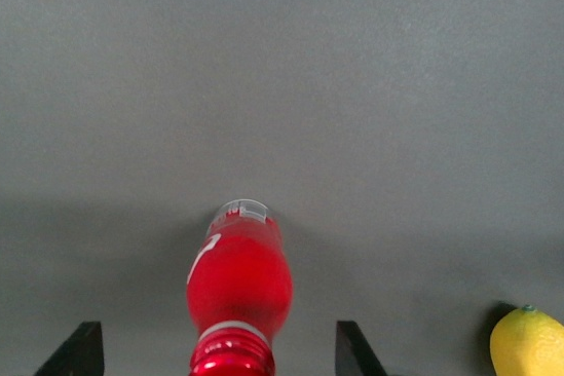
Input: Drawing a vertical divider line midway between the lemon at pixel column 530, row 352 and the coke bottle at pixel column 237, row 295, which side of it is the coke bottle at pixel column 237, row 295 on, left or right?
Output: Left
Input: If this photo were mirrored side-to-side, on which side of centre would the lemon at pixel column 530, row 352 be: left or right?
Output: Left
